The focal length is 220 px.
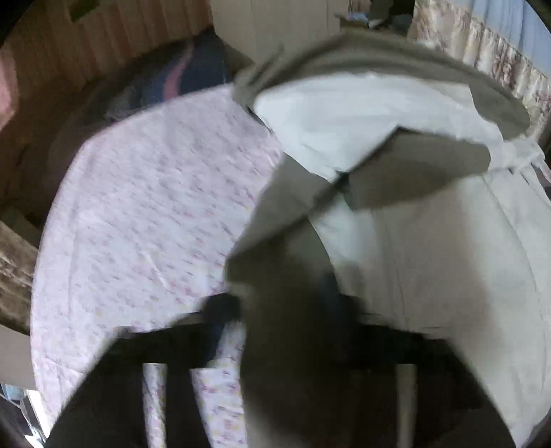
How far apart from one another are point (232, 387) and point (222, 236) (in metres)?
0.10

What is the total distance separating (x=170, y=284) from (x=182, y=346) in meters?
0.09

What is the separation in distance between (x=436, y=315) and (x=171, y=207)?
0.21 metres

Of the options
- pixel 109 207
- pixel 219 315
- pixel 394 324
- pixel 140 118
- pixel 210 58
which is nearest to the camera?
pixel 219 315

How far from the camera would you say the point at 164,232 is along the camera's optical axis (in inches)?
6.33

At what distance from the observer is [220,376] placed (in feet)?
0.35

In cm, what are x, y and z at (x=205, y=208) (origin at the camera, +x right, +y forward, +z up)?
(-5.6, 17.0, 1.2)

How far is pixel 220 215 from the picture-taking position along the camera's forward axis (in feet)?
0.54

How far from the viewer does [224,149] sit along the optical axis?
0.20 m

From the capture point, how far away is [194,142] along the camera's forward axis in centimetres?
21.6

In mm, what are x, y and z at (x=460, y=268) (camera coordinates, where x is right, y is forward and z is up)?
(127, 111, -31)

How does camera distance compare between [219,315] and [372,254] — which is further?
[372,254]

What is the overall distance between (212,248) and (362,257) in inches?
4.02

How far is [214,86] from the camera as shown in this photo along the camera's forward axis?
0.85 m

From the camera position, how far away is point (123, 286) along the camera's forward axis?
0.14 m

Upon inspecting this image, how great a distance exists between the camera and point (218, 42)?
1303 millimetres

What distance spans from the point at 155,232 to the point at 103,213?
0.269 feet

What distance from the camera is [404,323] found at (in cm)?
10.7

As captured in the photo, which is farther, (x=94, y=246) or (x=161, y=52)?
(x=161, y=52)

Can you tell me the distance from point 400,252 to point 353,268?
1.40 inches

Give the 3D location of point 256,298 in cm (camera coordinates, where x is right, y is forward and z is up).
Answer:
(-1.0, 11.0, -3.9)

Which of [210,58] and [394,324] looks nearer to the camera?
[394,324]

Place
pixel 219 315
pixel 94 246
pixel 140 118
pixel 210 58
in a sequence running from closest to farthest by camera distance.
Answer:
1. pixel 219 315
2. pixel 94 246
3. pixel 140 118
4. pixel 210 58
